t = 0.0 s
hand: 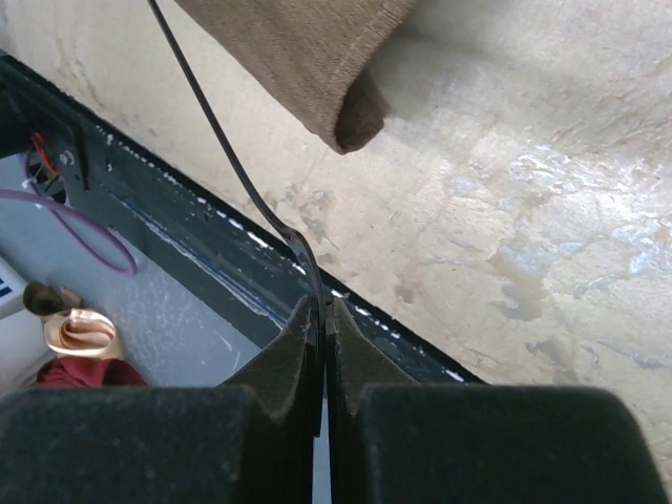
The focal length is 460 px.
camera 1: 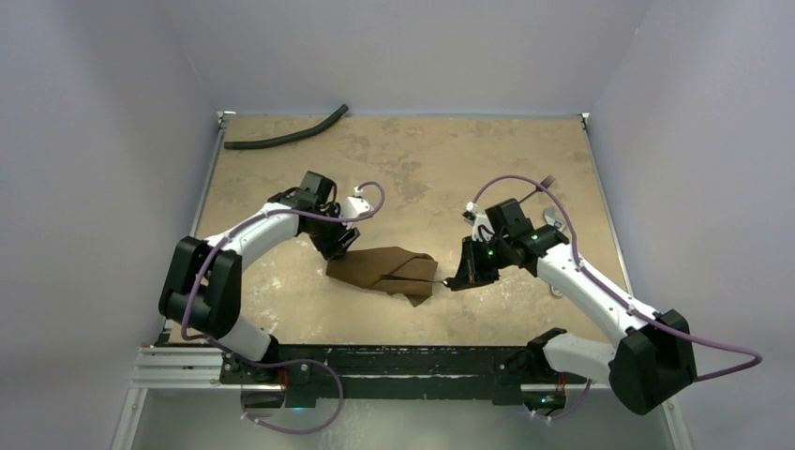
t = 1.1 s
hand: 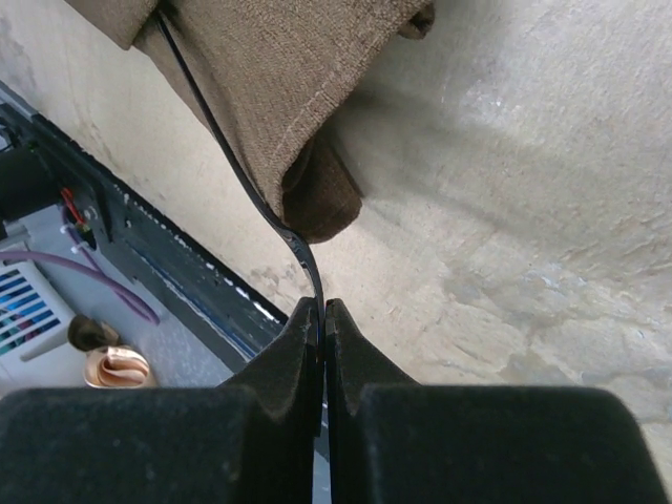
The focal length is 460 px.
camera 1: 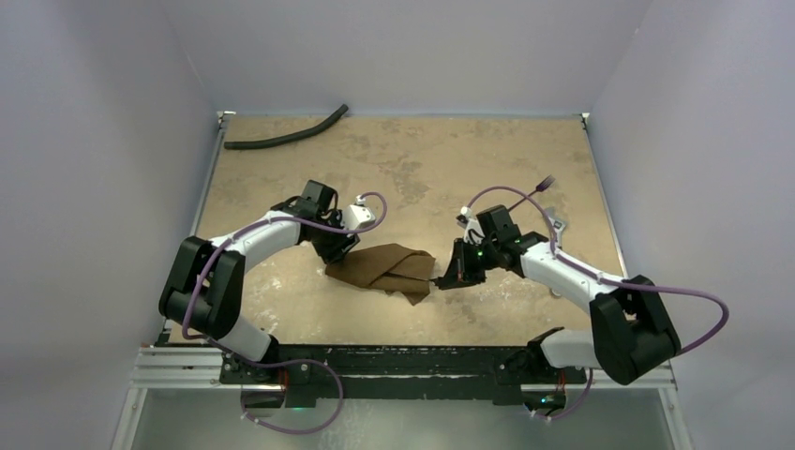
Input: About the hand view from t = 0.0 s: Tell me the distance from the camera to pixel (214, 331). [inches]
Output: About 16.6 in
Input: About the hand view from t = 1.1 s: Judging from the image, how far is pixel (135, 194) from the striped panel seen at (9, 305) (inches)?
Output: About 20.9 in
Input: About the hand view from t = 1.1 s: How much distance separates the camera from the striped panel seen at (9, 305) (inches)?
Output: About 28.6 in
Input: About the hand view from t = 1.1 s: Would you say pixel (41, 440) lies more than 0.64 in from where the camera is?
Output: Yep
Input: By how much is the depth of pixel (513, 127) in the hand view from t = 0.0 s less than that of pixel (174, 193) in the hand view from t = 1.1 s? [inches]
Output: 5.0 in
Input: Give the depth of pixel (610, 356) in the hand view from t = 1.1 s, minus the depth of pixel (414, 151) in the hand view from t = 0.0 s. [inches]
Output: -2.6 in
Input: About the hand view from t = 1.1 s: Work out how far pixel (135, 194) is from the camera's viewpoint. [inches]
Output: About 14.6 in
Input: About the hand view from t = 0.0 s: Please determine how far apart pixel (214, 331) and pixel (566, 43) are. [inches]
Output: About 14.0 in
